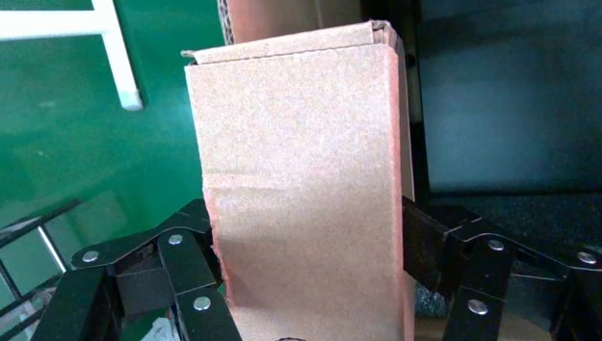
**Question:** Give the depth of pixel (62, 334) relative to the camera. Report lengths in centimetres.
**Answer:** 8.6 cm, roughly.

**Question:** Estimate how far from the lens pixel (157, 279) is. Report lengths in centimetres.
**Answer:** 11.4 cm from the camera.

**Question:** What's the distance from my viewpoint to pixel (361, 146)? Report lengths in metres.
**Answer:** Around 0.114 m.

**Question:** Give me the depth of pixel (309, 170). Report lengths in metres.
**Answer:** Depth: 0.120 m.

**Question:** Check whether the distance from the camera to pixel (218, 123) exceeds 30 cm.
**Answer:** no

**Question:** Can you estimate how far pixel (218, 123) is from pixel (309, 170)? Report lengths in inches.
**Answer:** Just about 1.2 in.

